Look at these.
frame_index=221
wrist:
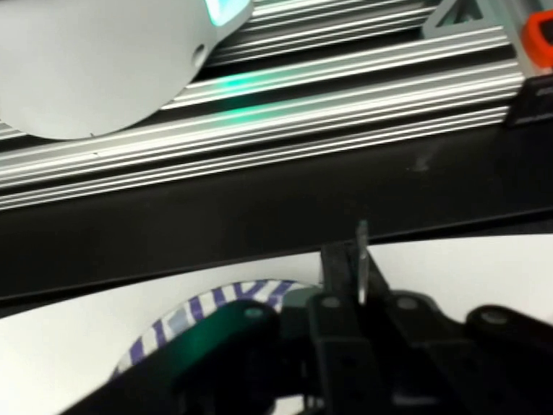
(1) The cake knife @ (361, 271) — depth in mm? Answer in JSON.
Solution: {"answer_mm": 148}
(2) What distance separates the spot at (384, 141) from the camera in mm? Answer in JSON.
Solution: {"answer_mm": 297}
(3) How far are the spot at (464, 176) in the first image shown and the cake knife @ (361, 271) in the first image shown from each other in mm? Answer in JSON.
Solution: {"answer_mm": 163}
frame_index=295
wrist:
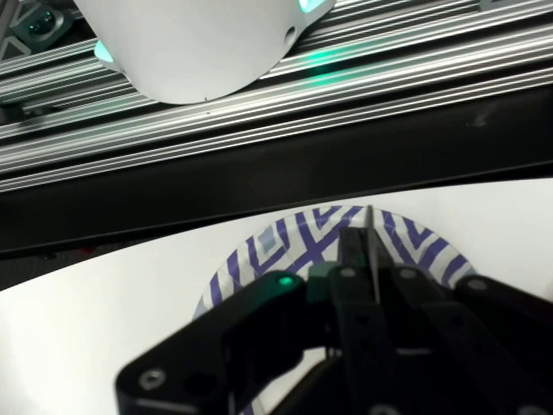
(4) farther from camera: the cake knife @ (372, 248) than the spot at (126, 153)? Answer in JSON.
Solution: {"answer": false}
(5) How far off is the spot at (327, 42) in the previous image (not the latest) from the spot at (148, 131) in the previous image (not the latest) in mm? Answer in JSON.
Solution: {"answer_mm": 128}
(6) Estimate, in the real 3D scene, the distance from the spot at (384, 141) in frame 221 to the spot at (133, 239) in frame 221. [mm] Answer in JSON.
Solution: {"answer_mm": 149}
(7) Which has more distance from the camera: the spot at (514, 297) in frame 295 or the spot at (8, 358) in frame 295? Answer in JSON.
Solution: {"answer": "spot at (8, 358) in frame 295"}
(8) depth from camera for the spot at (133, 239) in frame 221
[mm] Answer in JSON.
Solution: {"answer_mm": 288}
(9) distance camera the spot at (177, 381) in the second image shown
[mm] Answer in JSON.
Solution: {"answer_mm": 85}
